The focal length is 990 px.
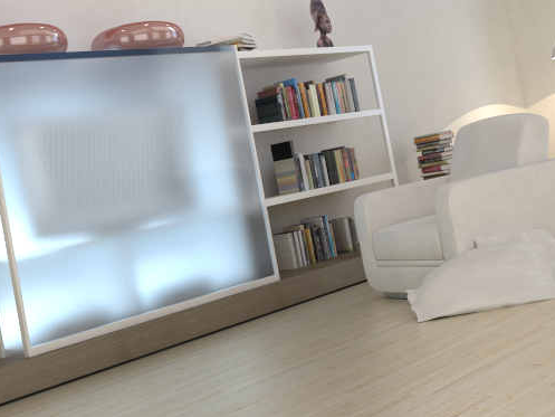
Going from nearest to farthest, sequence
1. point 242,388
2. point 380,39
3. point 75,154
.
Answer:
point 242,388
point 75,154
point 380,39

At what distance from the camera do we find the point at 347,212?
24.1ft

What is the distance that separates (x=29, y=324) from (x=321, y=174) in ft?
8.31

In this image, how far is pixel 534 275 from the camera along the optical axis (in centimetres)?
450

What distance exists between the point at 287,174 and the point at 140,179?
1535 millimetres

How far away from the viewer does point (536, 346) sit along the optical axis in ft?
11.6

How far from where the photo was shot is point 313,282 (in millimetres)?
5953

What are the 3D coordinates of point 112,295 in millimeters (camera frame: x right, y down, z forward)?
(-809, 423, 4956)

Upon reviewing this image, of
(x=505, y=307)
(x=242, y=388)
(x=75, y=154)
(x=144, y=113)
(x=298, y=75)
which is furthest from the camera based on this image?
(x=298, y=75)

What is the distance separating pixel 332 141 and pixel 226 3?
4.36ft

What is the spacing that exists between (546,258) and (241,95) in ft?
6.71

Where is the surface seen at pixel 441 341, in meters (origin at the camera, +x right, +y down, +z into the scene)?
(0.65, 0.52, 3.95)

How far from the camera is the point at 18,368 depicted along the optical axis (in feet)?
14.9

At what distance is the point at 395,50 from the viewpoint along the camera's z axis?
8.00 m

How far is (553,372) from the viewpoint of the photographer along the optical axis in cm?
311

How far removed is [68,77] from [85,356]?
1.35 meters

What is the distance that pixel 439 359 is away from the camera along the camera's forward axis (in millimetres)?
3633

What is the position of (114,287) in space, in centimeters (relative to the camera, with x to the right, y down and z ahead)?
(-80, 39, 497)

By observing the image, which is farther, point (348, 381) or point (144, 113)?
point (144, 113)

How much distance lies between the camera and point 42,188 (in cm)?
474

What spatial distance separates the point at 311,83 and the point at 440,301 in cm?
258

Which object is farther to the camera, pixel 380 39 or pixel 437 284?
pixel 380 39

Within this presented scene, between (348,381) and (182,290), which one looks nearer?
(348,381)
